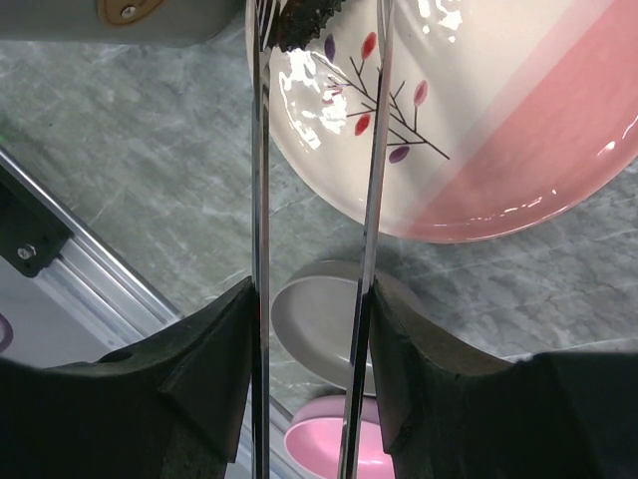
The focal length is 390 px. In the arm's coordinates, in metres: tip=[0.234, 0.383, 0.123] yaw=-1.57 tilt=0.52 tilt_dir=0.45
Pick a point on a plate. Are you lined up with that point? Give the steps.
Plate: pixel (514, 100)
Spot straight below the gripper: (358, 205)
Gap right in the picture ~ 0.078 m
Gap up in the picture ~ 0.061 m
Picture right, in the arm's axes = (cos(yaw), sin(yaw)) = (cos(-1.57), sin(-1.57)) = (0.001, -1.000)
Picture up, in the arm's axes = (-sin(yaw), cos(yaw)) = (1.000, 0.001)
Move = gap right * picture right + gap up * picture up = 0.078 * (0.001, -1.000) + 0.061 * (1.000, 0.001) = (0.061, -0.078) m
New position = tip + move = (0.234, 0.383) + (0.061, -0.078) = (0.295, 0.305) m
Distance to move = sqrt(0.061**2 + (-0.078)**2) = 0.099 m
Lined up (within 0.02 m)? 0.099 >= 0.02, so no
